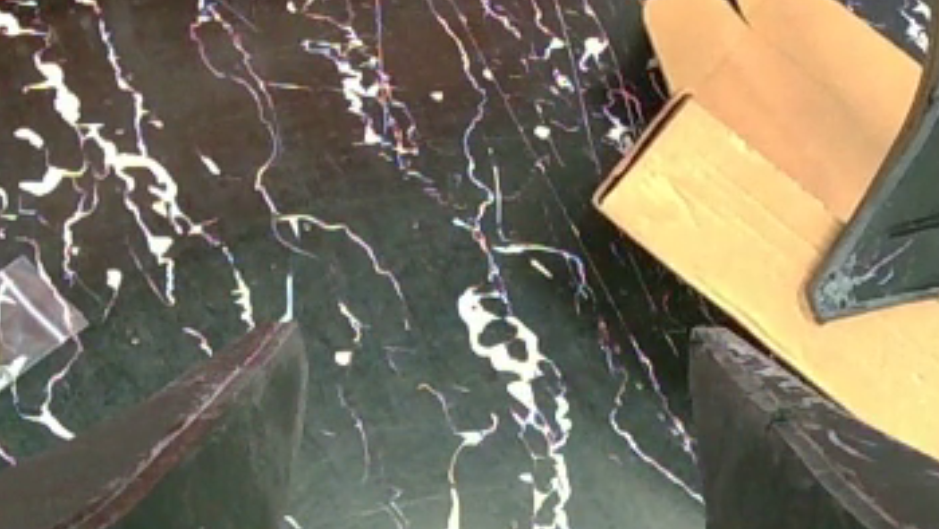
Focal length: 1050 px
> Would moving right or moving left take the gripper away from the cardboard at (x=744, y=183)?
Left
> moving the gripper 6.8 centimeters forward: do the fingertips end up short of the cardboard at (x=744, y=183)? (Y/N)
Y
